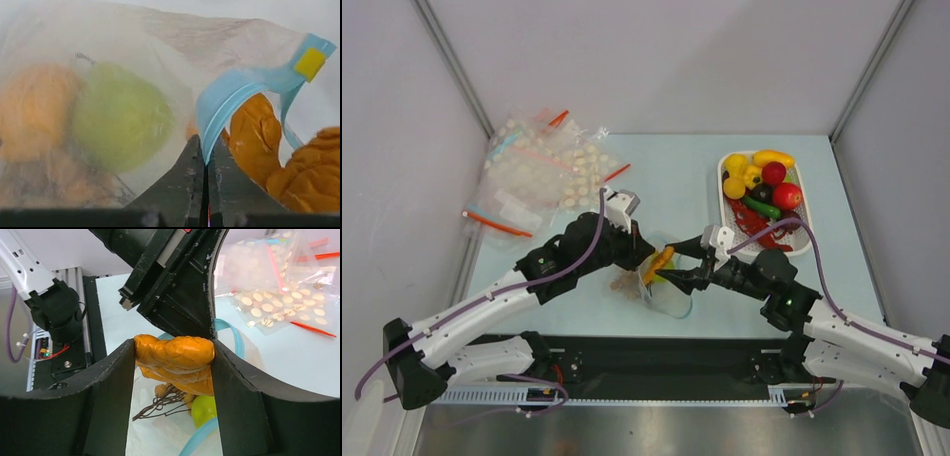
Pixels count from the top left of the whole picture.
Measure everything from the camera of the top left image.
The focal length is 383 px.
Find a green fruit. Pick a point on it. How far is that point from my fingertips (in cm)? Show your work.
Where the fingertips would meet: at (205, 143), depth: about 14.9 cm
Green fruit: at (120, 116), depth: about 33.3 cm
Ahead = object depth - fingertip depth = 33.3 - 14.9 = 18.4 cm
Right of the fingertips: about -7.7 cm
Down from the fingertips: about -0.1 cm
Straight-line distance = sqrt(ahead^2 + right^2 + down^2) = sqrt(18.4^2 + (-7.7)^2 + (-0.1)^2) = 19.9 cm
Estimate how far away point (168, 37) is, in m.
0.39
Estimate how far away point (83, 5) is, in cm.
36.1
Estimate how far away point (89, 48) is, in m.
0.36
